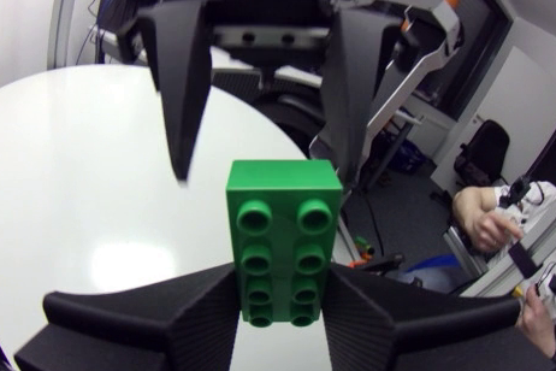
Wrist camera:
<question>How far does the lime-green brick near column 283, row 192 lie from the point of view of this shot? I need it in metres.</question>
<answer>0.075</answer>
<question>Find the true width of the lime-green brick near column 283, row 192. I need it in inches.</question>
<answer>1.2</answer>
